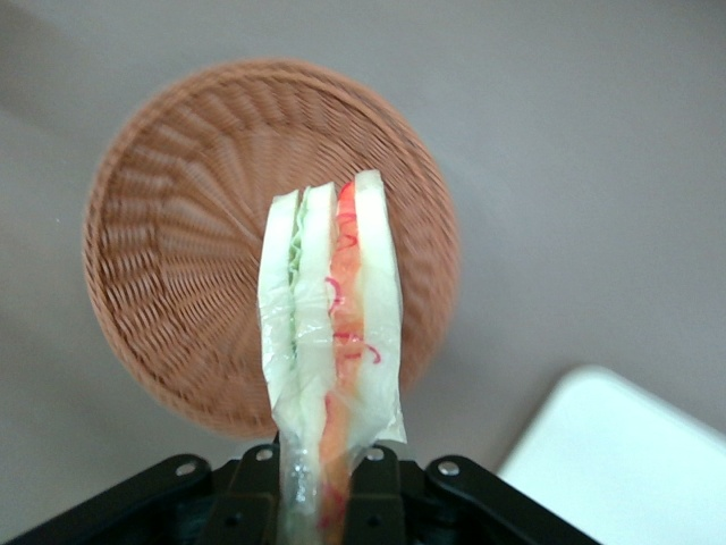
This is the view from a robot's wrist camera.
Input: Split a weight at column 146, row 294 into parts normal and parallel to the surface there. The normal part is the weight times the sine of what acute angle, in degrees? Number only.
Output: 32
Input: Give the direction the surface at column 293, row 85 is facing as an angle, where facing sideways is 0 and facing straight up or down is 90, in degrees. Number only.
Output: 27
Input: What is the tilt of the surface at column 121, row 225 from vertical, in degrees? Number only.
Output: 33
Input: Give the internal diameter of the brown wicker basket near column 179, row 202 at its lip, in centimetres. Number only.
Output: 27
